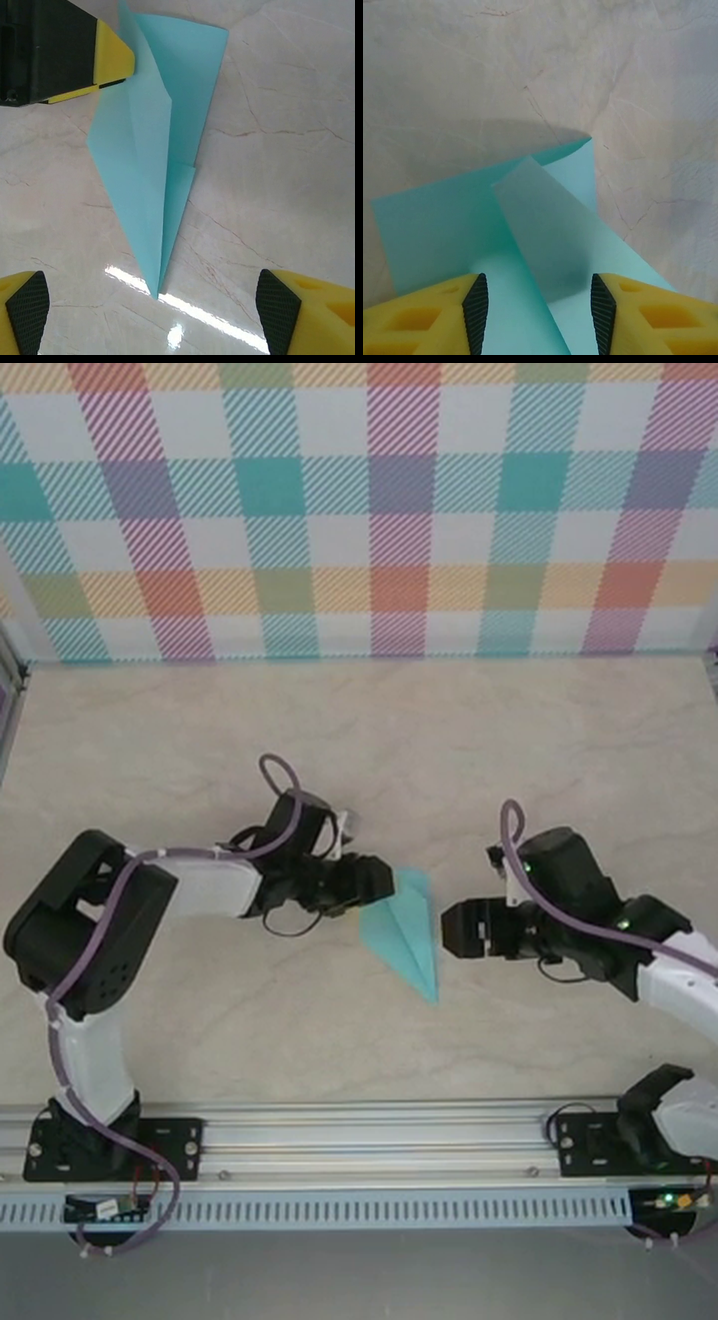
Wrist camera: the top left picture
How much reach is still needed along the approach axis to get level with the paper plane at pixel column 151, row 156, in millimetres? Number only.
125
